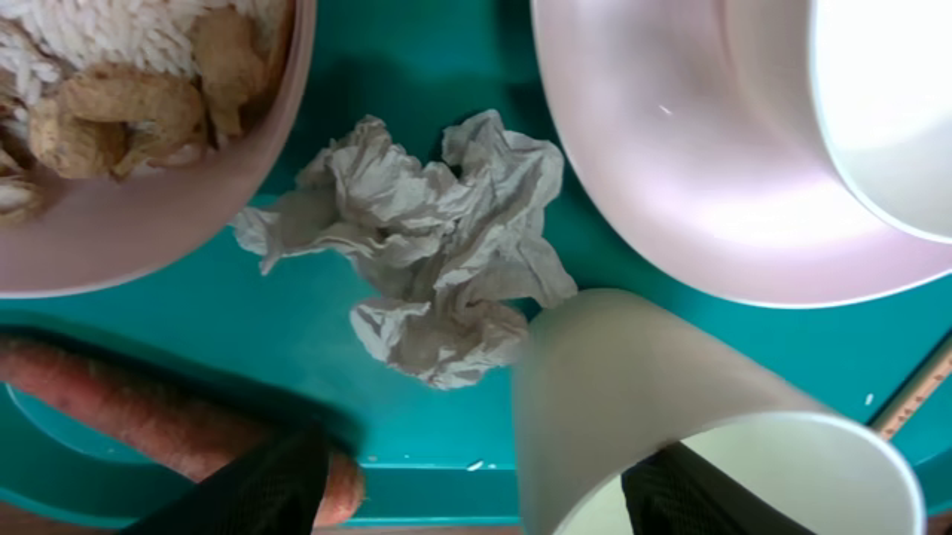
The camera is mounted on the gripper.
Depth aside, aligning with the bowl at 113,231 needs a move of 7.6 centimeters left and 3.5 centimeters up.
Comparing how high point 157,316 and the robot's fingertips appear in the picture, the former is higher.
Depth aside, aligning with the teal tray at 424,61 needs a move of 1.3 centimeters left and 6.6 centimeters up.
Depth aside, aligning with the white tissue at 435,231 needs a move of 1.0 centimeters left and 2.8 centimeters up.
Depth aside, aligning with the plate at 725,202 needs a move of 7.6 centimeters right and 2.6 centimeters up.
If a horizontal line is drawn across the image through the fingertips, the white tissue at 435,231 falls above it.
